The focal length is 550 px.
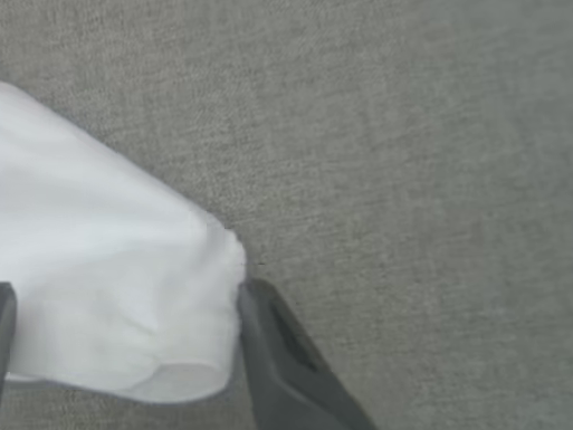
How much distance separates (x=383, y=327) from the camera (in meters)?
0.131

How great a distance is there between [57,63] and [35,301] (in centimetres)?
6.5

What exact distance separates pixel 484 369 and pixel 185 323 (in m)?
0.066

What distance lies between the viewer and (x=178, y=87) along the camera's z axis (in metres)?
0.135

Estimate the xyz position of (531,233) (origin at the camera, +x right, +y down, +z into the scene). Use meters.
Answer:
(0.049, 0.004, 0.135)

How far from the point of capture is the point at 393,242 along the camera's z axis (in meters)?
0.133

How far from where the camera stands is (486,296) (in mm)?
133

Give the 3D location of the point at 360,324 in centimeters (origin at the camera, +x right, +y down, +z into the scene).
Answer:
(1.5, 2.4, 13.1)

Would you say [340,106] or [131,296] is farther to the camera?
[340,106]

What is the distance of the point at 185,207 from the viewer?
0.376 feet

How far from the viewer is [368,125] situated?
5.36 inches

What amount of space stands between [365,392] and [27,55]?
0.383ft

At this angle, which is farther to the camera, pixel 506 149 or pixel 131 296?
pixel 506 149

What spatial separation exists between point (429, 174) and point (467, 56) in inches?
1.09

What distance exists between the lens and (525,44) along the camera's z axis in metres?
0.141

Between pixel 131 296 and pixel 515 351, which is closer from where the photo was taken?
pixel 131 296

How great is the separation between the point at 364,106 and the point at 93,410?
0.096 meters

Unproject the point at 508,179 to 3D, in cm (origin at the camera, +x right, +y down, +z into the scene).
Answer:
(4.5, -0.7, 13.6)

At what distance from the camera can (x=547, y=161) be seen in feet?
0.450

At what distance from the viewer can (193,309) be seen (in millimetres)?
110
